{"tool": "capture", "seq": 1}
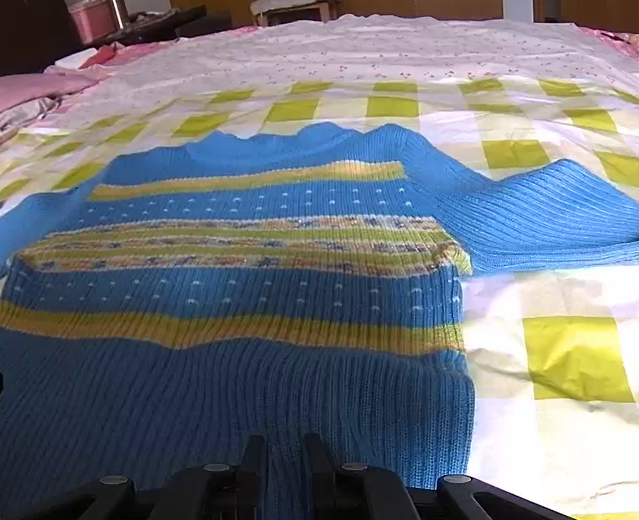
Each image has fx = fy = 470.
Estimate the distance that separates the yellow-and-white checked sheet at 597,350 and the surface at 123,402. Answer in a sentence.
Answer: The surface at 123,402 lies at a distance from the yellow-and-white checked sheet at 597,350 of about 0.245 m.
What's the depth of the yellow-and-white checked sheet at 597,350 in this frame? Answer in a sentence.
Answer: In this image, the depth of the yellow-and-white checked sheet at 597,350 is roughly 0.213 m.
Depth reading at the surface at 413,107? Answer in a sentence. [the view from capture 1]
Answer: The surface at 413,107 lies at roughly 0.483 m from the camera.
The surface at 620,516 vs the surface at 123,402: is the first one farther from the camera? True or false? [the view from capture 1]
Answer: false
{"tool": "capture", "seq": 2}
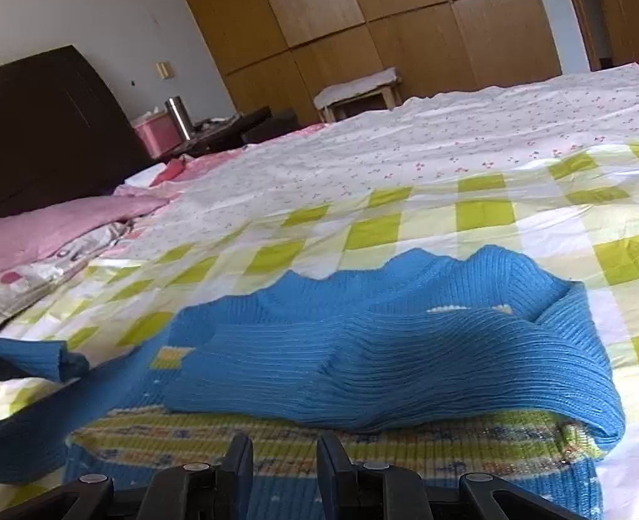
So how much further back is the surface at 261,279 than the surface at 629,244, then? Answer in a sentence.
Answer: Relative to the surface at 629,244, the surface at 261,279 is further back by 0.171 m.
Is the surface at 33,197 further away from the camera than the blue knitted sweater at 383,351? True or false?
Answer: true
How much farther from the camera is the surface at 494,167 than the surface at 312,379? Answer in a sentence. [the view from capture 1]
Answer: The depth of the surface at 494,167 minus the depth of the surface at 312,379 comes out to 0.173 m.
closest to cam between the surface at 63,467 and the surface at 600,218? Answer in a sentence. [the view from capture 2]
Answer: For the surface at 63,467 versus the surface at 600,218, closer to the camera is the surface at 63,467.
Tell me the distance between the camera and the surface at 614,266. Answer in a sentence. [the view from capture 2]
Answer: The surface at 614,266 sits 0.290 m from the camera.
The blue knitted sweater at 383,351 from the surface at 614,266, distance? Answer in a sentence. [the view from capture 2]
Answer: Taking depth into account, the blue knitted sweater at 383,351 and the surface at 614,266 are 0.181 m apart.
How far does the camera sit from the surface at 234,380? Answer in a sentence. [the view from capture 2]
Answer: In camera coordinates, the surface at 234,380 has a depth of 0.309 m.
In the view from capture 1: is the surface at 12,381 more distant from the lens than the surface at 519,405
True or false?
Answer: true
